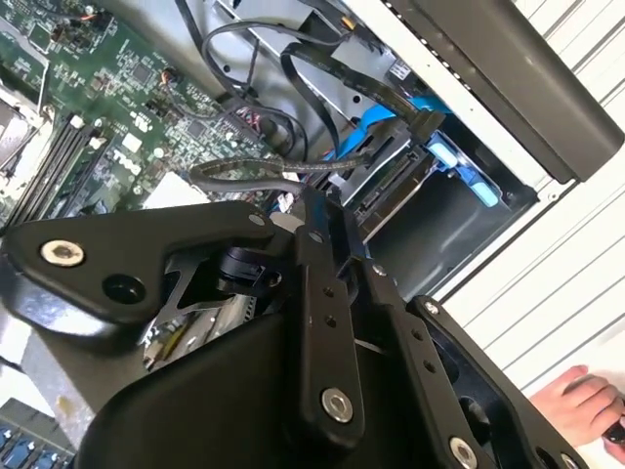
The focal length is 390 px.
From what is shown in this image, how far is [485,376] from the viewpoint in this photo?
0.097 m

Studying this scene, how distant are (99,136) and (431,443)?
0.350m

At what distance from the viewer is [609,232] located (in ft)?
1.193

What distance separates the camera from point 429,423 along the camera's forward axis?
0.069 meters

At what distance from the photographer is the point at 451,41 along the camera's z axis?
0.538 feet

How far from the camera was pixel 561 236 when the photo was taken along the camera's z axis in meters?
0.368

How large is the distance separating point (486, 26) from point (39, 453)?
0.435 m

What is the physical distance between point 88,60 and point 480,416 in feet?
1.183

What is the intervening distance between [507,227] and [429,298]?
10.4 cm

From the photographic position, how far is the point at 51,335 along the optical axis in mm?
65

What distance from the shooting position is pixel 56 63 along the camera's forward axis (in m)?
0.311

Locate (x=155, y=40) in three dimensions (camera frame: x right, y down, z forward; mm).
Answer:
(-127, -157, 314)

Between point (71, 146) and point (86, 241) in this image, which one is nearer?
point (86, 241)

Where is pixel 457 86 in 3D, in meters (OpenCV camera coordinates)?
(0.065, -0.065, 0.172)

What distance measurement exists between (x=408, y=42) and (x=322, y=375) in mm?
150

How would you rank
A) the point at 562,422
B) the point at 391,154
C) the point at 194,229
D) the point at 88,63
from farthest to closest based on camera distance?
the point at 562,422, the point at 88,63, the point at 391,154, the point at 194,229

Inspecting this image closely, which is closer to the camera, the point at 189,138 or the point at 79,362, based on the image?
the point at 79,362

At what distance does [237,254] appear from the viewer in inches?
4.11

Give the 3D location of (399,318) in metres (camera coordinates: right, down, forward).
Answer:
(0.023, 0.022, 0.099)

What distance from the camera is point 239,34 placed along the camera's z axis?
0.309 metres

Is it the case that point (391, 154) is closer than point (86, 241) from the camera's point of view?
No

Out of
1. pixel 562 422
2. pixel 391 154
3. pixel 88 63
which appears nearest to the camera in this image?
pixel 391 154

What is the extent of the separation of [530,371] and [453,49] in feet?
1.310
